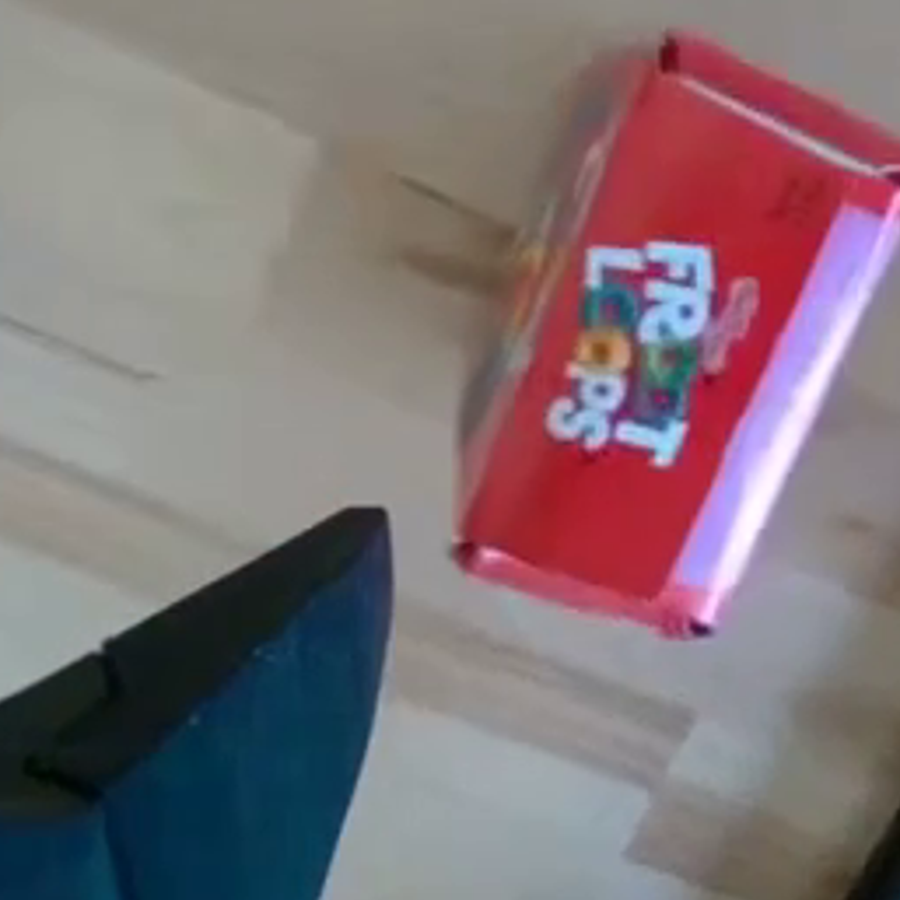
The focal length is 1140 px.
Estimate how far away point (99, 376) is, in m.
0.262
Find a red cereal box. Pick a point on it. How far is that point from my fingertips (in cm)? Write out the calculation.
Where the fingertips would meet: pixel (724, 560), depth ≈ 10.9 cm
Red cereal box: pixel (684, 330), depth ≈ 14.5 cm
Ahead = object depth - fingertip depth = 14.5 - 10.9 = 3.6 cm
Right of the fingertips ≈ -0.2 cm
Down from the fingertips ≈ -2.3 cm
Straight-line distance = √(ahead² + right² + down²) = √(3.6² + (-0.2)² + (-2.3)²) = 4.3 cm
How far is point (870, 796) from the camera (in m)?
0.310
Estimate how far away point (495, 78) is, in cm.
25.6
